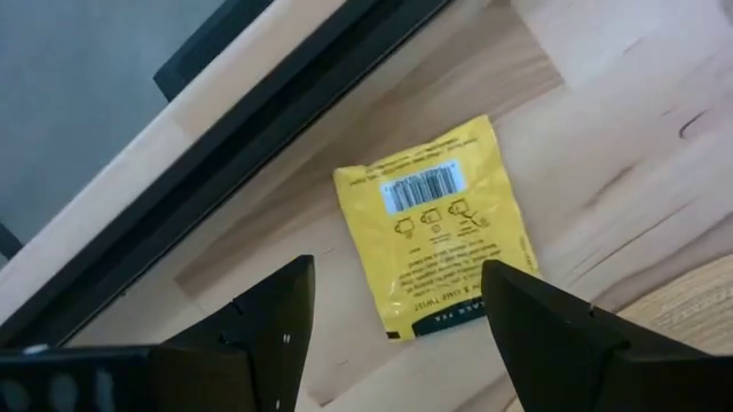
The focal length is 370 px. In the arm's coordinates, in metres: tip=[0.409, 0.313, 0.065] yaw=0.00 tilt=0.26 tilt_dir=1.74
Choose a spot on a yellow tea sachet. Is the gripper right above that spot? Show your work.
Yellow tea sachet: at (441, 242)
Going straight down, the gripper lands at: (400, 250)
Offset right in the image: about 0.016 m
Offset up in the image: about 0.003 m
Image right, in the arm's axes = (cos(yaw), sin(yaw)) = (cos(0.00), sin(0.00)) = (1.000, 0.000)
Image up, in the arm's axes = (-sin(yaw), cos(yaw)) = (0.000, 1.000)
Move = offset right * image right + offset up * image up = 0.016 * (1.000, 0.000) + 0.003 * (0.000, 1.000) = (0.016, 0.003) m
New position = tip + move = (0.409, 0.313) + (0.016, 0.003) = (0.425, 0.316) m
Length of the move = sqrt(0.016^2 + 0.003^2) = 0.016 m
Lined up (within 0.02 m)? 0.016 < 0.02, so yes
